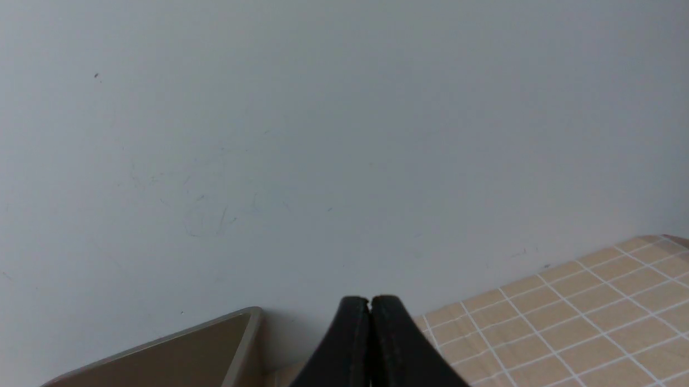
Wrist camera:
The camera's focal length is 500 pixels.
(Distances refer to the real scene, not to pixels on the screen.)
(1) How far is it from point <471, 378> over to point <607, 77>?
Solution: approximately 35.8 cm
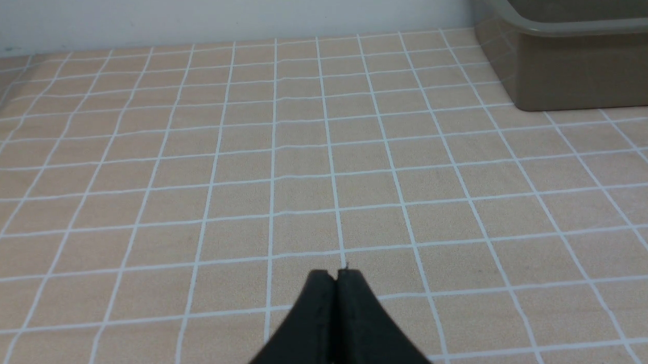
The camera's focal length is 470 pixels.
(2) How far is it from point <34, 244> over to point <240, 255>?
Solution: approximately 14.2 cm
